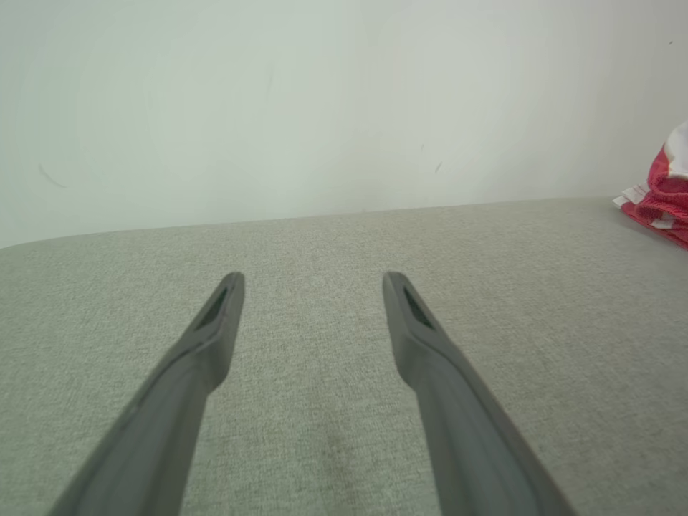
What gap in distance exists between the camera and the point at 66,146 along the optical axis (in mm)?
414

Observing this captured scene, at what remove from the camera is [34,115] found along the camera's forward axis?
388 millimetres

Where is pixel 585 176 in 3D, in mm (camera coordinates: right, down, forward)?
(423, -143, 646)

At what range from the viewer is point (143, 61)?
1.296 feet

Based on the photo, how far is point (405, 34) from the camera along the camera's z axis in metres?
0.458

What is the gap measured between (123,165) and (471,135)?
51.3cm

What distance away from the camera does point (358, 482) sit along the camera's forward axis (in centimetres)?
14.3

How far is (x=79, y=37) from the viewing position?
365 millimetres

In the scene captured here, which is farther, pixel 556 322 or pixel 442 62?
pixel 442 62

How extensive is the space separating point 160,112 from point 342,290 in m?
0.366

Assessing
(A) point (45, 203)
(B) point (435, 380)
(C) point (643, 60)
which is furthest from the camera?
(C) point (643, 60)

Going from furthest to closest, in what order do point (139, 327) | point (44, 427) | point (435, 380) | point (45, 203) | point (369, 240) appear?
point (45, 203) > point (369, 240) > point (139, 327) > point (44, 427) > point (435, 380)

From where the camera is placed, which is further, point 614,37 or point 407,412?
point 614,37

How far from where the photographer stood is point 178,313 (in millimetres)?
218

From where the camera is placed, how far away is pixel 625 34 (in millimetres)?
538

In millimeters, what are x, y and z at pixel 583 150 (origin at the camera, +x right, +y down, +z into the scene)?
(403, -182, 619)

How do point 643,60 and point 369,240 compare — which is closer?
point 369,240

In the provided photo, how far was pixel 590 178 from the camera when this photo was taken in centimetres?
65.0

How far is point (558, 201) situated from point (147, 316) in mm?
464

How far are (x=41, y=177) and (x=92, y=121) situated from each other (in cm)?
11.1

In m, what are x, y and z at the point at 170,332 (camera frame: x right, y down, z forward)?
(-0.106, 0.046, 0.203)

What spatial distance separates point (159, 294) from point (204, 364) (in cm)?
18.7

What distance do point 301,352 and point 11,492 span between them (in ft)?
0.460
